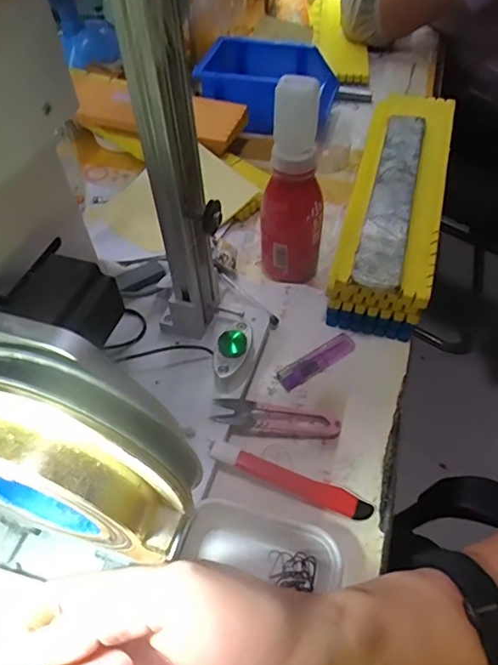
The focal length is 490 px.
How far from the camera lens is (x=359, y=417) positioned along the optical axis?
0.415 meters

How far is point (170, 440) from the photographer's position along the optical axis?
203 mm

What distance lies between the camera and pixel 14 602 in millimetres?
265

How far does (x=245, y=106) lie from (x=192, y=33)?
0.154m

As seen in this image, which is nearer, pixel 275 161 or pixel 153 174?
pixel 153 174

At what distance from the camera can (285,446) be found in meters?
0.398

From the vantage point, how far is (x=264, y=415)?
0.402 m

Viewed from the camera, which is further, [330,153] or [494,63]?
[494,63]

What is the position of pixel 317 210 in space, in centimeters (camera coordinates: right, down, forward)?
(6.5, -11.5, 46.5)

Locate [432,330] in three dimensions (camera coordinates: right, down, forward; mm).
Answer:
(516, -6, 1376)

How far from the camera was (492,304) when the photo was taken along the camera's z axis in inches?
52.44

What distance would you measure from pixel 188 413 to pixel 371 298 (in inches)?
7.48

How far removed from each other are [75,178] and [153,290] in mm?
170

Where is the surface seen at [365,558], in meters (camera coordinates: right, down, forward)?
(0.082, 0.159, 0.344)

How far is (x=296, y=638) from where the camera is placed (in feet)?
0.704

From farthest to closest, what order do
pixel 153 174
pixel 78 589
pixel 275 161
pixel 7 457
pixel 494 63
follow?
pixel 494 63 > pixel 275 161 > pixel 153 174 > pixel 78 589 > pixel 7 457

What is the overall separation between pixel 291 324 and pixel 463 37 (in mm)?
701

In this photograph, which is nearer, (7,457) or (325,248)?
(7,457)

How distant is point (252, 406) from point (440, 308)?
1104 millimetres

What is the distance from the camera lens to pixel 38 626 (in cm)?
22.8

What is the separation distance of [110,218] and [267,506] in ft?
1.247

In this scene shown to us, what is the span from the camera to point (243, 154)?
68.4cm

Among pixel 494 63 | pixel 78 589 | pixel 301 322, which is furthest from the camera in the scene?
pixel 494 63
